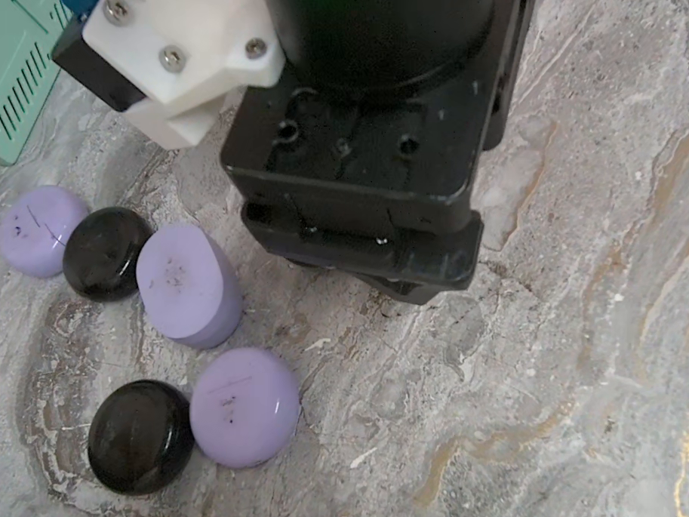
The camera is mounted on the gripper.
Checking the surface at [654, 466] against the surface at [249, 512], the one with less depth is the surface at [654, 466].
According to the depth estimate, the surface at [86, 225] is 28.7 cm from the camera.
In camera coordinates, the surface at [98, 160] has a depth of 33.1 cm.
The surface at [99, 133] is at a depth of 34.0 cm.
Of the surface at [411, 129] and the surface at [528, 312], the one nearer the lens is the surface at [411, 129].
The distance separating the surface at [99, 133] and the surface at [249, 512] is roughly 23.6 cm.
